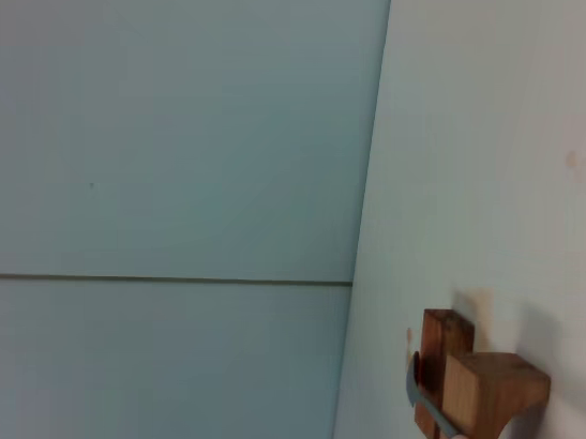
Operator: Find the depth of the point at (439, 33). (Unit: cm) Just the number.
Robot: 39.0
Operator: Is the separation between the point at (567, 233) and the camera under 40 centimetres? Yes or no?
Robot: yes
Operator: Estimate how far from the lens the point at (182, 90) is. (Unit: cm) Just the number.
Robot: 53.4
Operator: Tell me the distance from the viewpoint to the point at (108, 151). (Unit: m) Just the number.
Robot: 0.543
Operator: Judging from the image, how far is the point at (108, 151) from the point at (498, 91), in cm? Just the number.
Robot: 34.5
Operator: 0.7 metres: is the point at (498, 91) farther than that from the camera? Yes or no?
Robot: no
